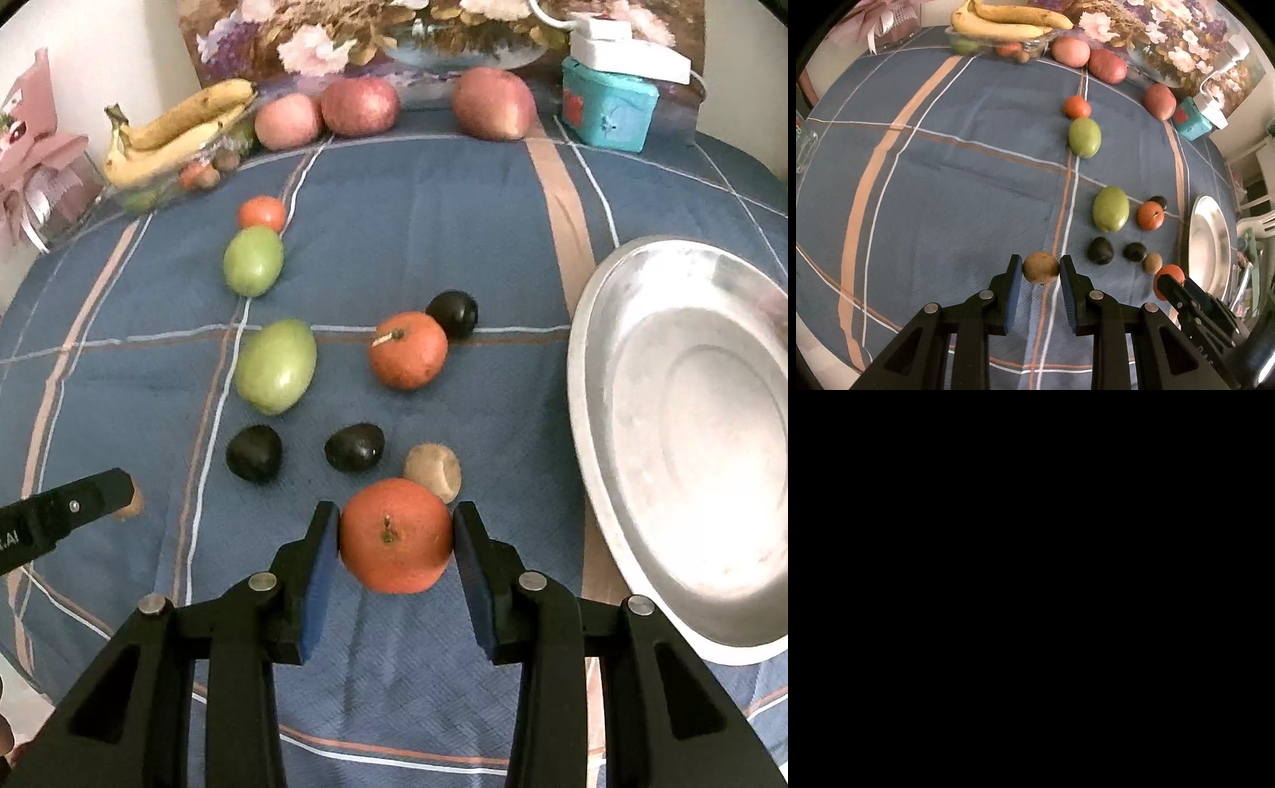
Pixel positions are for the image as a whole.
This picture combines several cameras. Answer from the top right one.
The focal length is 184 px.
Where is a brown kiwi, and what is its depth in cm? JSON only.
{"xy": [1040, 268], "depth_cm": 11.2}
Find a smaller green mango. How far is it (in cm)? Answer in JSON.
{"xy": [1085, 137], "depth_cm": 18.6}
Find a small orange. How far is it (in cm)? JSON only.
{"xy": [1076, 107], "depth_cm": 20.6}
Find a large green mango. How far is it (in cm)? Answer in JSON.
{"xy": [1111, 208], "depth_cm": 17.1}
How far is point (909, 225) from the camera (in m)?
0.146
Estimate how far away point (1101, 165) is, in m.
0.217
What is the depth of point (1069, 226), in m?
0.186
